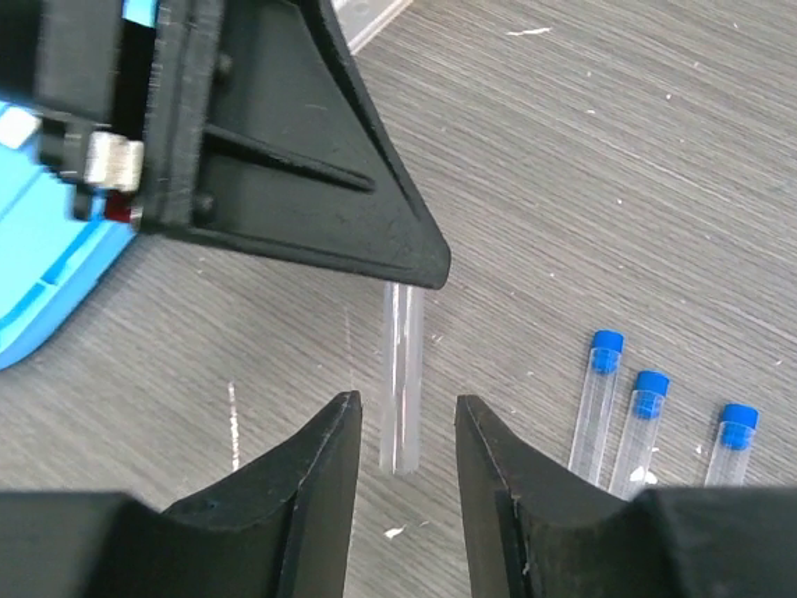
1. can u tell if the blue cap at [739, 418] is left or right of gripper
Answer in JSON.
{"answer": "right"}
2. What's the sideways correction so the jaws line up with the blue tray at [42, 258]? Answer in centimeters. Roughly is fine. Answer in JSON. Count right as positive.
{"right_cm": -18}
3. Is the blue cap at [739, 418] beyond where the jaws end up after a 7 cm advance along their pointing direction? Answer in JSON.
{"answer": false}
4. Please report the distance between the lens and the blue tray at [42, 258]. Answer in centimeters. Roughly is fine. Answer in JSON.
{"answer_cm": 26}
